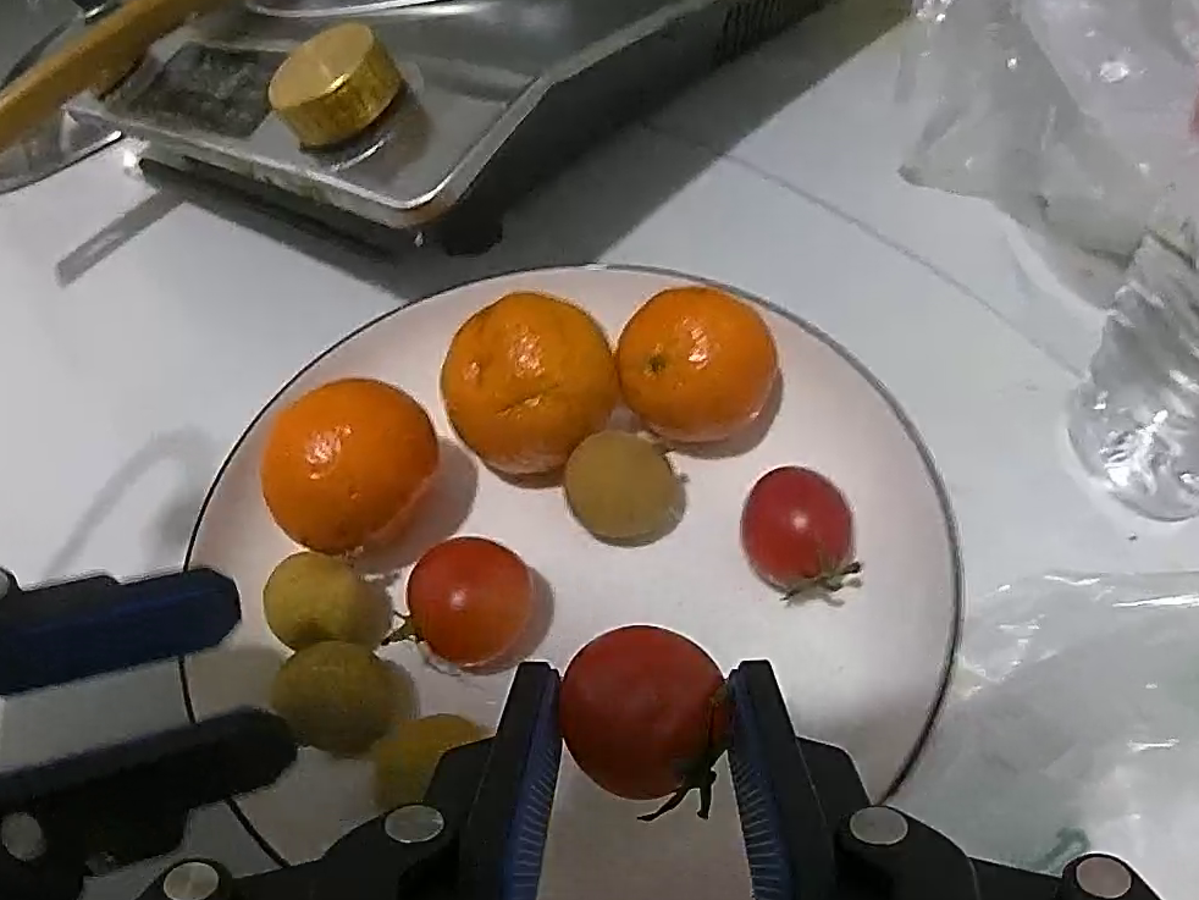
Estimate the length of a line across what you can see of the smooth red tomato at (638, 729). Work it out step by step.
Actual span ~ 2.8 cm
Edges: (623, 797), (661, 628)
Span in pixels = sqrt((661 - 623)**2 + (797 - 628)**2) = 173 px
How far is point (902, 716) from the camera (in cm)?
13.4
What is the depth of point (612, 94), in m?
0.256
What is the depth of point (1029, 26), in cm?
20.1
